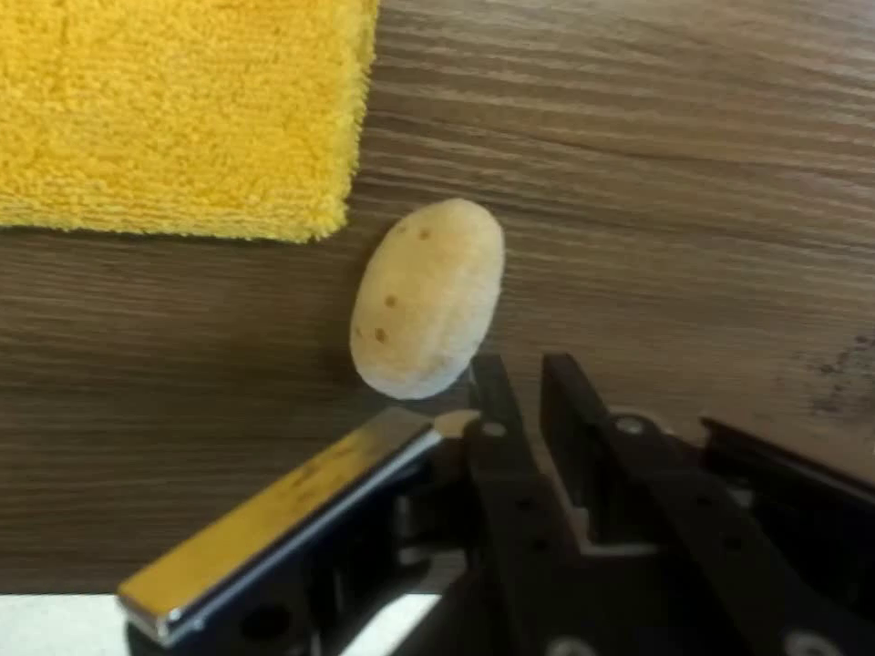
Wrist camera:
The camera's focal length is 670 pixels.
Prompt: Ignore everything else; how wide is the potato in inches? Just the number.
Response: 1.6

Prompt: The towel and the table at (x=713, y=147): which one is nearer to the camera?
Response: towel

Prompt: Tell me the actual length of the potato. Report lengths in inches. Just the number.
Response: 2.5

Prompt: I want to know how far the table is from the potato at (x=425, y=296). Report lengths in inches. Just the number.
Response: 4.4

